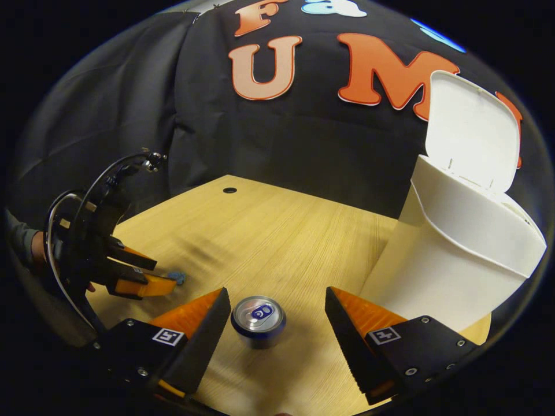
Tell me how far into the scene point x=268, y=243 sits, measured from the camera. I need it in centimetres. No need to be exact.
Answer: 36 cm from the camera.
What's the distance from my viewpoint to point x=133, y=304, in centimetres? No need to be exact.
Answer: Maybe 18 cm.
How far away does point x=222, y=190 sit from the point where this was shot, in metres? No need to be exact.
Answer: Maybe 0.58 m.
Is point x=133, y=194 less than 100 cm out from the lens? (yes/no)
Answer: yes
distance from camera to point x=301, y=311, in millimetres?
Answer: The camera is 223 mm from point x=301, y=311.
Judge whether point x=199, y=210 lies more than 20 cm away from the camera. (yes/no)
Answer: yes
